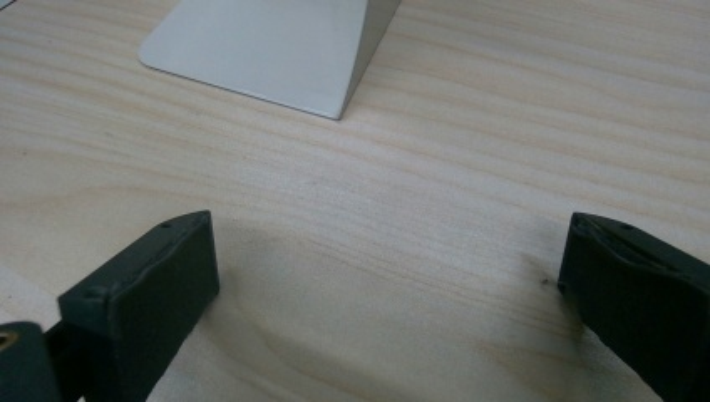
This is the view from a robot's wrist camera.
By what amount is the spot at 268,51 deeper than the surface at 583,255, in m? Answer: 0.056 meters
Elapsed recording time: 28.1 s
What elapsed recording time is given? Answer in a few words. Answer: 28.1 s
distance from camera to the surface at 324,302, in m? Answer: 0.098 meters
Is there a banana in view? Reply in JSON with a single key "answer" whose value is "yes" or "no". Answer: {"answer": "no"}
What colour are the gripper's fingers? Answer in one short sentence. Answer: The gripper's fingers are black.
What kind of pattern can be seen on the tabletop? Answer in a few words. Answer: Wood grain
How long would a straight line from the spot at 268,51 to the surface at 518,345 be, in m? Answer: 0.128 meters
